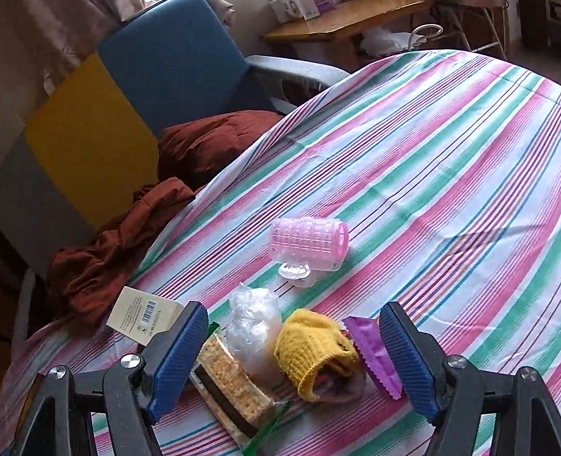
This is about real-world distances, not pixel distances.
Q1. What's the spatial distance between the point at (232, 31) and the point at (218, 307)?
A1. Approx. 114.7 cm

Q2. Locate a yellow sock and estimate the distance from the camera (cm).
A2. (315, 349), 14.2 cm

